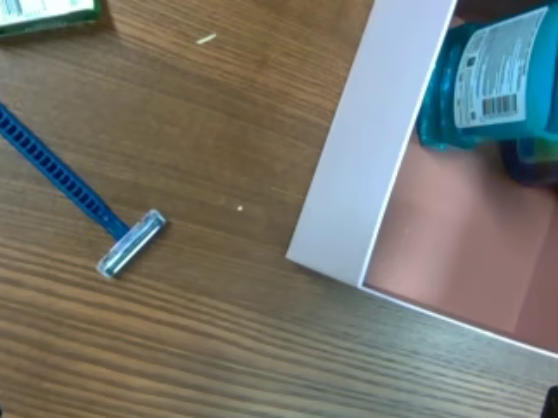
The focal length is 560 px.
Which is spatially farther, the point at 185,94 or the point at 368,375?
the point at 368,375

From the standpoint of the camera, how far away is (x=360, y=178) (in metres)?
0.289

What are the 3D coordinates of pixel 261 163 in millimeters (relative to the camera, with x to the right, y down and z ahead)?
(-10, -27, 332)

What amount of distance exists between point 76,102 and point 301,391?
8.49 inches

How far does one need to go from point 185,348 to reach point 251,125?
0.135m

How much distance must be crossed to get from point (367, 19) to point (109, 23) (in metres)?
0.155

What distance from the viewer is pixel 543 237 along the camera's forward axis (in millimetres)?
408

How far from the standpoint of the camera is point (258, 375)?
0.339 m

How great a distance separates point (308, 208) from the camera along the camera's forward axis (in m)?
0.336

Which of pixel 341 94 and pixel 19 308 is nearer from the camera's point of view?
pixel 19 308

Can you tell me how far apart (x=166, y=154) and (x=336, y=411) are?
19.4 cm

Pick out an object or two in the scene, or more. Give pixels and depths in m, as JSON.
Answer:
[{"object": "container", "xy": [380, 145], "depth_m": 0.280}]

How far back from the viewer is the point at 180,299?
0.320m

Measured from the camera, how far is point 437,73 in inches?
13.42

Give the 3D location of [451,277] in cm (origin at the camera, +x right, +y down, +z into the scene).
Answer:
(11.7, 4.6, 38.1)

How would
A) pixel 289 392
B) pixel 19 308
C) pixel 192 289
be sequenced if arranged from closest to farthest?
pixel 19 308 < pixel 192 289 < pixel 289 392

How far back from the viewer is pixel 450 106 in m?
0.333

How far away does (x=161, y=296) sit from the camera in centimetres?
31.6
